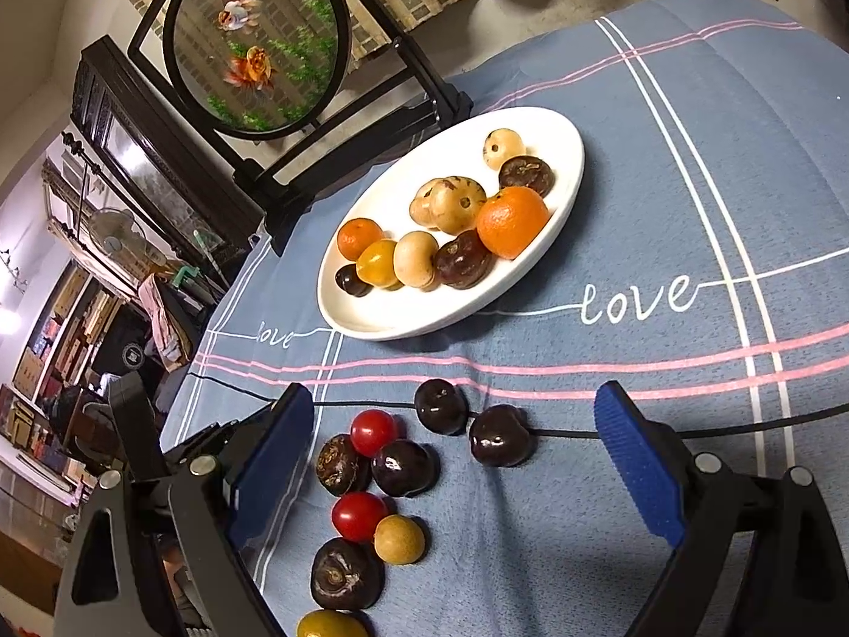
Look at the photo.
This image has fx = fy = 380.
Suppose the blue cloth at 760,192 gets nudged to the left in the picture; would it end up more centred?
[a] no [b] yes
[b]
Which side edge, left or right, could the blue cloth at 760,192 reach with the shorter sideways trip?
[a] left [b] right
[b]
